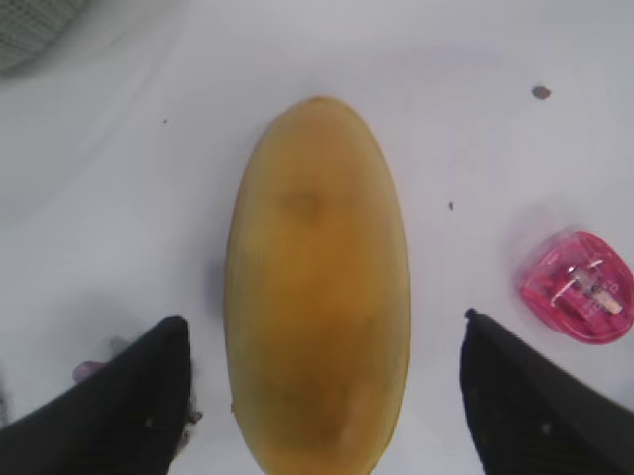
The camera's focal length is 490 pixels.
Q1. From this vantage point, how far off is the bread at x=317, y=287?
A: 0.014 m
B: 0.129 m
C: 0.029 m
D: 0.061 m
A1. B: 0.129 m

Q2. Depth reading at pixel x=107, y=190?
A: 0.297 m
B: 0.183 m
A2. B: 0.183 m

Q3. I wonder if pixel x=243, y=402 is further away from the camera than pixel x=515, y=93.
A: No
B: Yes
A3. A: No

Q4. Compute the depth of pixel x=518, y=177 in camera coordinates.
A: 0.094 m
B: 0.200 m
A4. B: 0.200 m

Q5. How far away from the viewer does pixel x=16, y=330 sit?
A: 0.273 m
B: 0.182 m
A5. B: 0.182 m

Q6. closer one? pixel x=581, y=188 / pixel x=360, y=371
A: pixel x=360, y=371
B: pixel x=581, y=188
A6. A: pixel x=360, y=371

